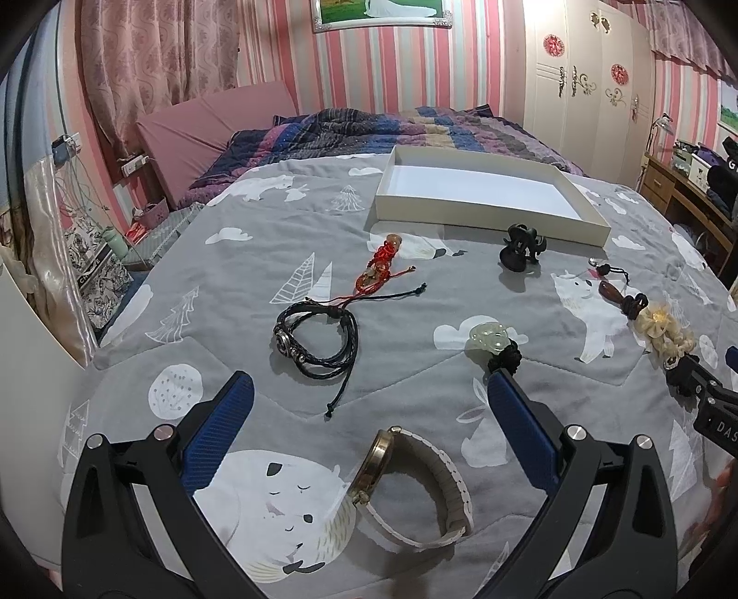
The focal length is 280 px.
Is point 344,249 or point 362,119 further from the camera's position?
point 362,119

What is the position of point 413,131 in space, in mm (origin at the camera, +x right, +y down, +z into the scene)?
(276, -997, 1532)

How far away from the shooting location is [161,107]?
1034 mm

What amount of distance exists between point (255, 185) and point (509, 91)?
9.172 feet

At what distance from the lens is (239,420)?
0.298 feet

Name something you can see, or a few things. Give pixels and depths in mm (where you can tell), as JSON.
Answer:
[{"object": "watch", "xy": [415, 489], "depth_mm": 138}, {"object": "pale jade pendant", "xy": [491, 339], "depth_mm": 204}, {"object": "black bracelet", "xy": [318, 341]}, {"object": "red cord charm", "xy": [383, 267]}]

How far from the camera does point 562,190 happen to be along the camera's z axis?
414mm

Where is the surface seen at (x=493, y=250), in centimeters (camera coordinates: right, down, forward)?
(14.1, -4.9, 29.7)

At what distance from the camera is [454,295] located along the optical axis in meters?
0.25

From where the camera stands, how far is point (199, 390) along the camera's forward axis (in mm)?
191

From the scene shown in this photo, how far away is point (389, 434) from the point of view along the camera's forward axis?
5.52 inches

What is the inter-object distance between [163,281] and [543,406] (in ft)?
1.28

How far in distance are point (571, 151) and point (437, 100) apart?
1.41 m

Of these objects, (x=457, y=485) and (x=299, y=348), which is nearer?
(x=457, y=485)

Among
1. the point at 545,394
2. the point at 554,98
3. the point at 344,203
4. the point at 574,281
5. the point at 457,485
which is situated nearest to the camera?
the point at 457,485

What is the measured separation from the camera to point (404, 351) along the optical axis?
0.697 feet

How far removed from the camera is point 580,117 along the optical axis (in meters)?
1.64

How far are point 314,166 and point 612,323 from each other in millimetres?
547
